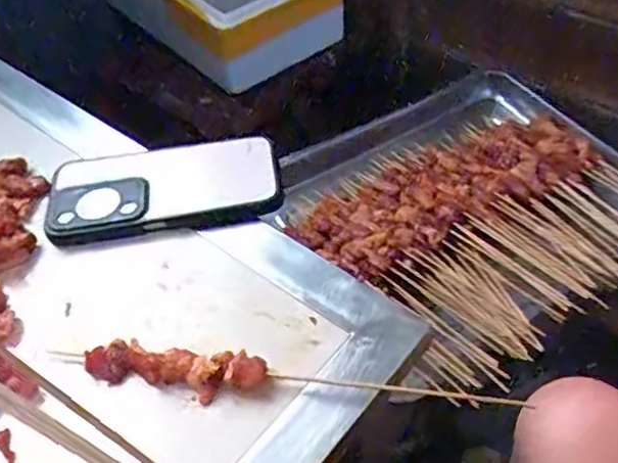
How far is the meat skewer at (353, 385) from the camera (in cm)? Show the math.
Edge pixels: (49, 354), (528, 403)
True span parallel to the image plane: about 28.5 cm
Span in the image = sqrt((528 - 49)^2 + (403 - 354)^2) = 481 px
Focal length: about 610 px
Distance from the camera = focal length * true span / span in the image = 610 * 28.5 / 481 = 36.1 cm
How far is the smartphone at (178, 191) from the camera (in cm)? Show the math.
Edge pixels: (45, 211), (281, 178)
True span parallel to the image plane: about 18.3 cm
Span in the image = sqrt((281 - 45)^2 + (211 - 178)^2) = 238 px
Distance from the camera = focal length * true span / span in the image = 610 * 18.3 / 238 = 46.9 cm
